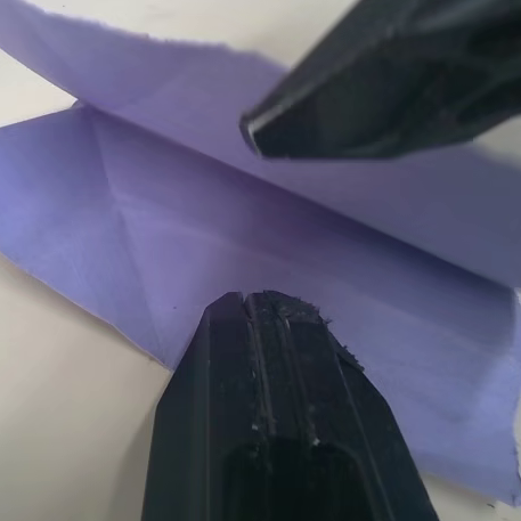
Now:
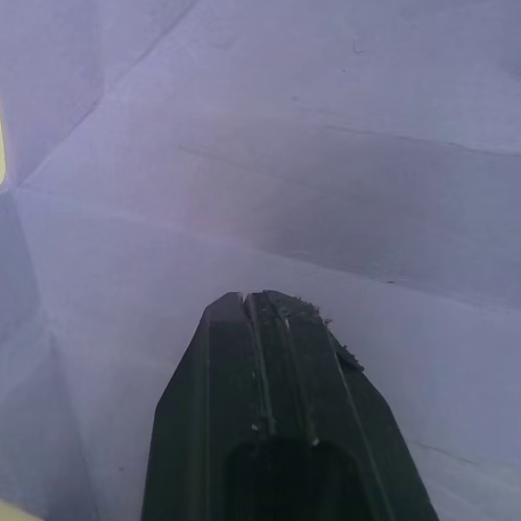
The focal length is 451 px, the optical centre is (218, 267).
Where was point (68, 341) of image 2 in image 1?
[135, 206]
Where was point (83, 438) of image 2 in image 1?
[142, 273]
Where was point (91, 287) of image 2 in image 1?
[159, 175]
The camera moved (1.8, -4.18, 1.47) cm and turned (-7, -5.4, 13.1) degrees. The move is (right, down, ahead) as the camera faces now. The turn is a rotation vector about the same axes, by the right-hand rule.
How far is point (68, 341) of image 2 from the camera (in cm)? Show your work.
In image 1: (135, 206)
Lens distortion: small
With the camera's turn undone = (135, 206) rotated by (7, 5.4, -13.1) degrees = (159, 166)
Parallax in y = 166 - 341 = -175 px
Pixels from centre = 166 - 267 = -101 px
Depth = (focal length * move down - pixels from centre * move ahead) / parallax = (451 * (-4.18) - (-101) * 1.47) / (-175) = (-1885.18 - (-148.47)) / (-175) = -1736.71 / (-175) = 9.9 cm
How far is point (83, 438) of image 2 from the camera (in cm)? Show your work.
In image 1: (142, 273)
Lens distortion: small
With the camera's turn undone = (142, 273) rotated by (7, 5.4, -13.1) degrees = (182, 231)
Parallax in y = 231 - 438 = -207 px
Pixels from centre = 231 - 267 = -36 px
Depth = (focal length * move down - pixels from centre * move ahead) / parallax = (451 * (-4.18) - (-36) * 1.47) / (-207) = (-1885.18 - (-52.92)) / (-207) = -1832.26 / (-207) = 8.9 cm
